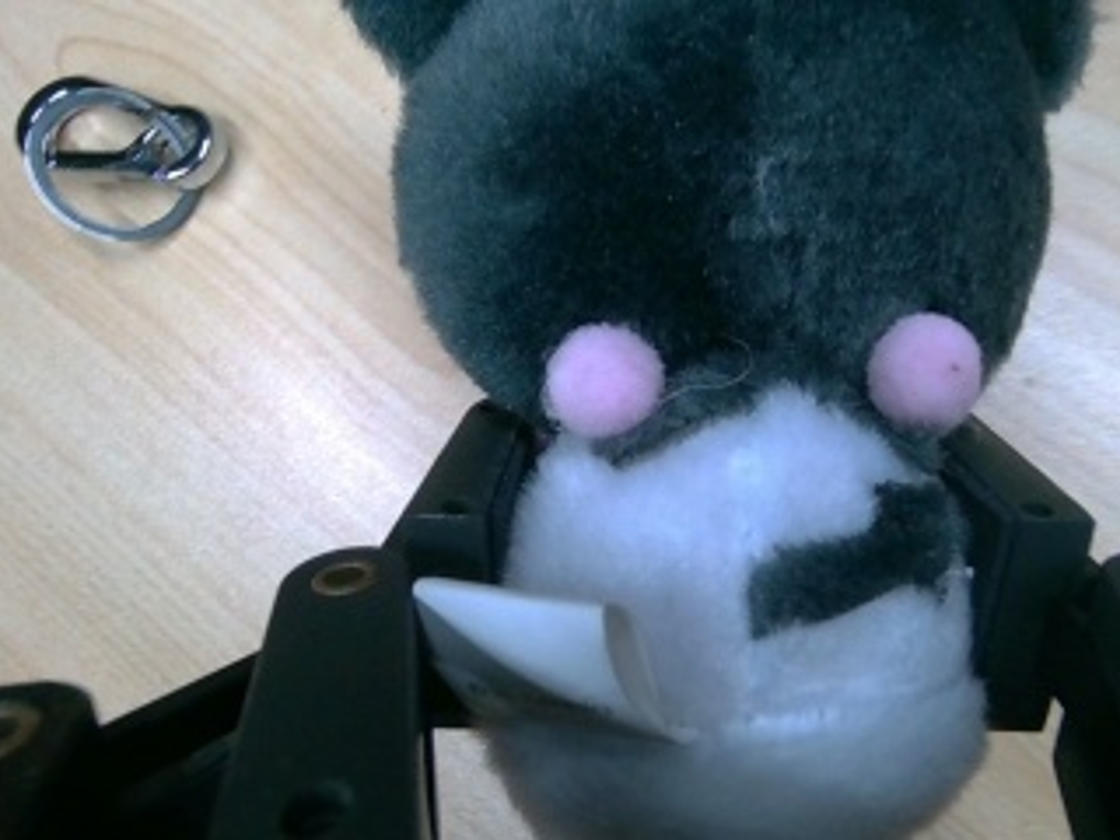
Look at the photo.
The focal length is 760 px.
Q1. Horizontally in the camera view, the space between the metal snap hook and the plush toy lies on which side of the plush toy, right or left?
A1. left

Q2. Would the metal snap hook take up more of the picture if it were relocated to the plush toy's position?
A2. yes

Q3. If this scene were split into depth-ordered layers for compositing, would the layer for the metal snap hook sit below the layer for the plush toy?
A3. yes

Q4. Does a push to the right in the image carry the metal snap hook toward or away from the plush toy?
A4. toward

